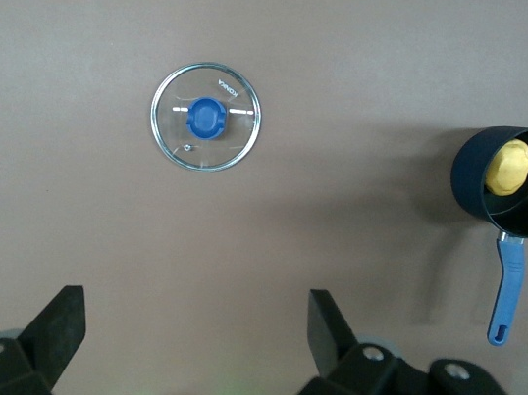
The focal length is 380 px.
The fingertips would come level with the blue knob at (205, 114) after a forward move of 389 millimetres.
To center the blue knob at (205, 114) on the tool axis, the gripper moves 12 millimetres left and 105 millimetres up.
